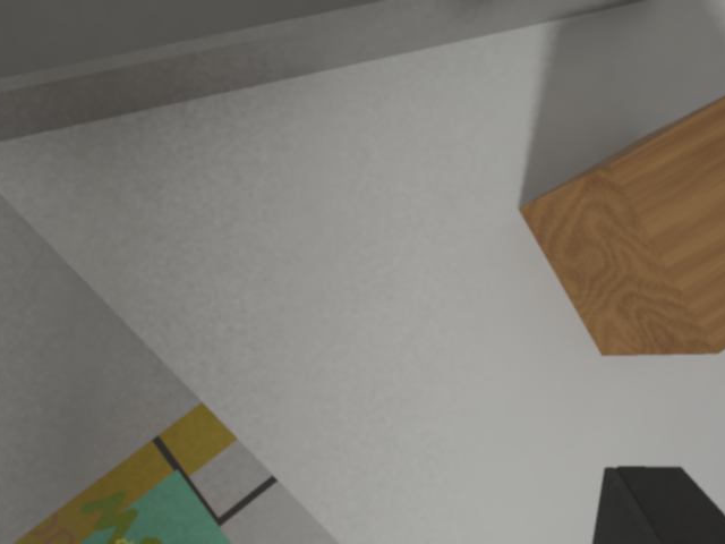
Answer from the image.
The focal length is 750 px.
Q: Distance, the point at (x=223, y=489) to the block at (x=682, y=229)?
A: around 5.4in
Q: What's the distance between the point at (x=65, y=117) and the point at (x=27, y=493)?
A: around 4.0in
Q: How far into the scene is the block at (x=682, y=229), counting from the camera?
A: around 7.4in
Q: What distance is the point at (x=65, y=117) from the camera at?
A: around 7.9in
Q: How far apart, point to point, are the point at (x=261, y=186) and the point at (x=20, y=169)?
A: around 2.6in
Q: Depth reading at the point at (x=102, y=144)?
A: around 8.3in
